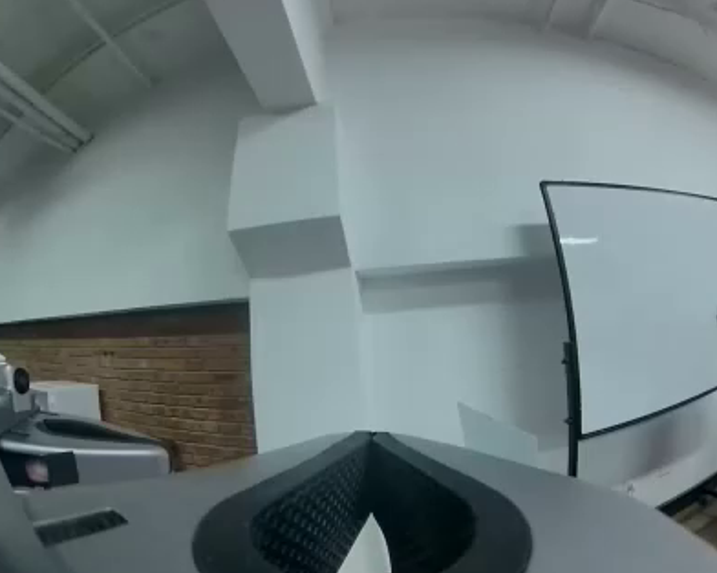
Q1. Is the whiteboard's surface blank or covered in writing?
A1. The whiteboard's surface looks blank.

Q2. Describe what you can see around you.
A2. I'm in a room with tall, pale walls, a boxy column and a stretch of exposed brick at the lower left. A framed board stands on the right, and some grey and white equipment is at the left edge. A grey casing with a dark, textured opening fills the bottom of the view.

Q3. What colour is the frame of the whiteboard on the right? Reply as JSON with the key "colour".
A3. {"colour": "black"}

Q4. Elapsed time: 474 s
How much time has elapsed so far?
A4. 474 seconds

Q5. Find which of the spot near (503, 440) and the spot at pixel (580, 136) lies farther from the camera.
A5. The spot at pixel (580, 136)

